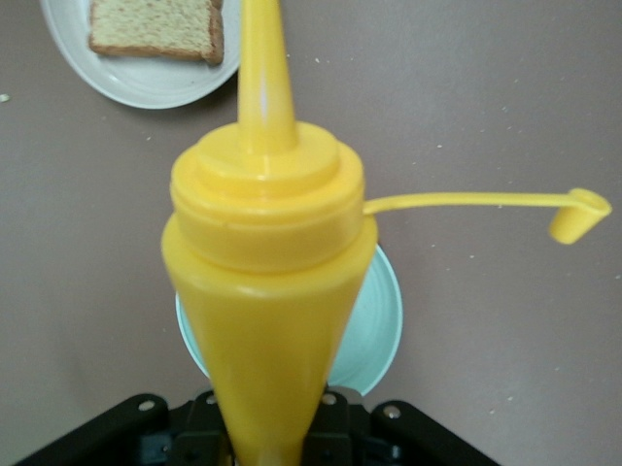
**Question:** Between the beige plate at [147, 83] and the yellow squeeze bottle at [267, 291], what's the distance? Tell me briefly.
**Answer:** Close to 12.8 inches.

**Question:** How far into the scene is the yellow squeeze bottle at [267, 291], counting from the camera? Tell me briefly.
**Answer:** 2.5 inches from the camera.

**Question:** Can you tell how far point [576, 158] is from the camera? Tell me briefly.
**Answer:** Roughly 11.3 inches.

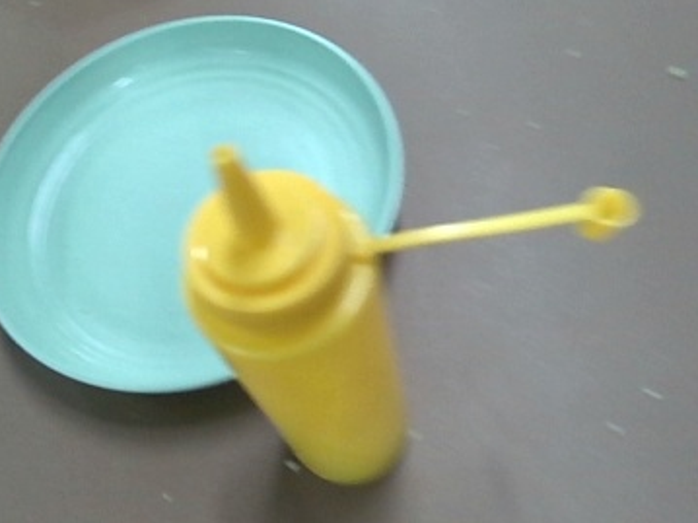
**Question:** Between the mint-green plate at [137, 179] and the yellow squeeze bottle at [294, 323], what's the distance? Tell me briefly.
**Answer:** Close to 8.8 inches.

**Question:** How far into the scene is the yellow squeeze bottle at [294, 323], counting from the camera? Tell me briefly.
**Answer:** 6.5 inches from the camera.

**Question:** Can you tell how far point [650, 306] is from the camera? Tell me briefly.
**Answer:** Roughly 12.2 inches.

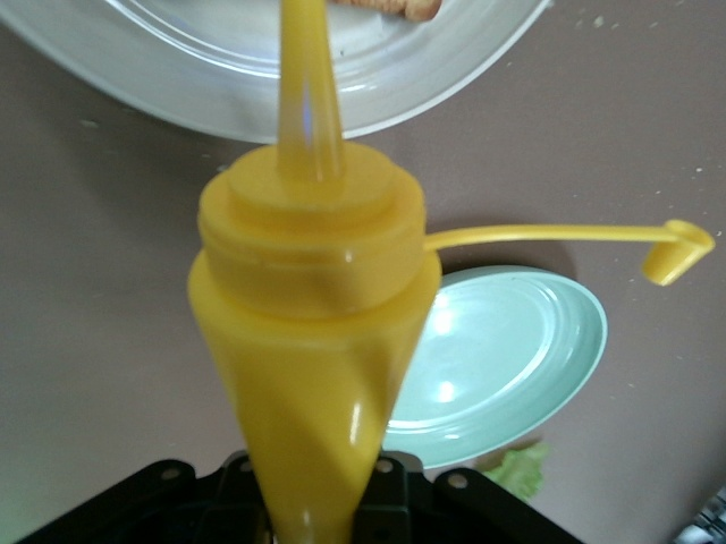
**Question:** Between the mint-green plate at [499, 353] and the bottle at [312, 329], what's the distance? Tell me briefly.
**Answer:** Close to 9.2 inches.

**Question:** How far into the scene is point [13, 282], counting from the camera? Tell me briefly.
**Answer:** 7.8 inches from the camera.

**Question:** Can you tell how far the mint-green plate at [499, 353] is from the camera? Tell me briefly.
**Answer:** Roughly 12.0 inches.

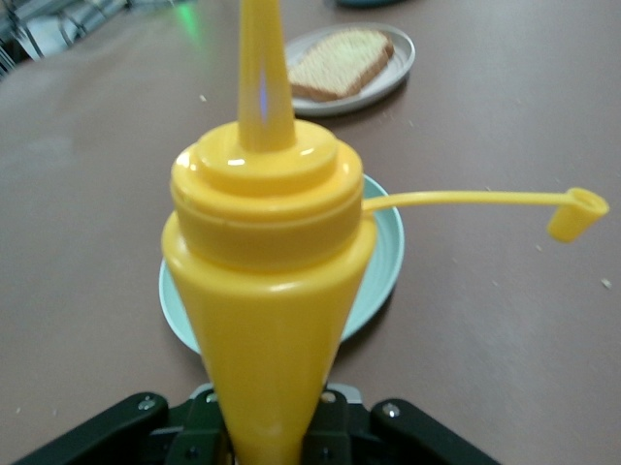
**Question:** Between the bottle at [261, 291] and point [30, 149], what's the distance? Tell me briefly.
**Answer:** Close to 25.8 inches.

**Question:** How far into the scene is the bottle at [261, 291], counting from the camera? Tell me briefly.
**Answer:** 2.5 inches from the camera.

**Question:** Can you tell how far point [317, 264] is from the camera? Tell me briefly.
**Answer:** Roughly 2.6 inches.

